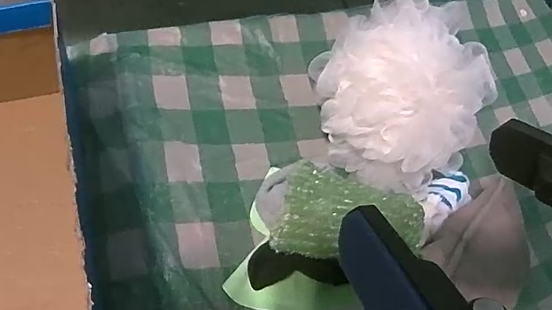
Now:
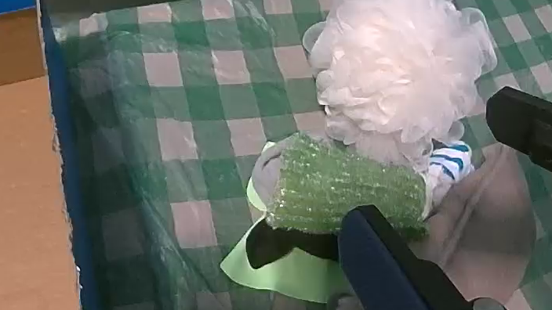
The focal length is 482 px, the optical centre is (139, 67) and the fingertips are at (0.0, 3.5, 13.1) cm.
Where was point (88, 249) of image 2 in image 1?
[95, 267]
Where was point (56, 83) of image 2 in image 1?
[70, 103]
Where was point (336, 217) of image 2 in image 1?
[337, 238]
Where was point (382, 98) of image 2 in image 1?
[385, 128]
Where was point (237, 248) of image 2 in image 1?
[239, 270]
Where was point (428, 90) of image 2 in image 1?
[430, 121]
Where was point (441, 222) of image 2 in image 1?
[437, 250]
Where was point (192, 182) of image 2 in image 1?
[197, 204]
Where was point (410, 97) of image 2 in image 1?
[412, 127]
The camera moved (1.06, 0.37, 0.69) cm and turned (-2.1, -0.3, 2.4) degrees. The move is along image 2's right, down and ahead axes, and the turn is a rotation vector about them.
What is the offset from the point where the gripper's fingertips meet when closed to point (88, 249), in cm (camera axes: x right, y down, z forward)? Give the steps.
Same point in image 1: (95, 267)
Lens distortion: large, but it has little effect on this depth
Without the rotation = (95, 267) rotated by (2.1, 0.3, -2.4) degrees = (106, 248)
Parallax in x = 106 - 88 = 18 px
Pixels from centre = 106 - 139 = -33 px
Depth = (focal length * move right - pixels from centre * move ahead) / parallax = (482 * 1.06 - (-33) * 0.69) / 18 = (510.92 - (-22.77)) / 18 = 533.69 / 18 = 29.6 cm
Right of the camera ≈ -3.3 cm
Down from the camera ≈ 11.8 cm
Offset = (right, down, depth) - fingertips = (-3.3, 11.8, 29.6) - (0.0, 3.5, 13.1) = (-3.3, 8.3, 16.5) cm
Would closing now pinch that exact spot? no
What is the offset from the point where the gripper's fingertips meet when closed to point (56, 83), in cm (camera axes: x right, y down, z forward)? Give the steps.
Same point in image 1: (70, 103)
Lens distortion: small
Without the rotation = (70, 103) rotated by (2.1, 0.3, -2.4) degrees = (74, 88)
Parallax in x = 74 - 56 = 18 px
Pixels from centre = 74 - 139 = -65 px
Depth = (focal length * move right - pixels from centre * move ahead) / parallax = (482 * 1.06 - (-65) * 0.69) / 18 = (510.92 - (-44.85)) / 18 = 555.77 / 18 = 30.9 cm
Right of the camera = (x - centre x) * depth / focal length = (56 - 139) * 30.9 / 482 = -5.3 cm
Down from the camera = (y - centre y) * depth / focal length = (83 - 67) * 30.9 / 482 = 1.0 cm
Offset = (right, down, depth) - fingertips = (-5.3, 1.0, 30.9) - (0.0, 3.5, 13.1) = (-5.3, -2.5, 17.8) cm
Would closing now pinch that exact spot? no
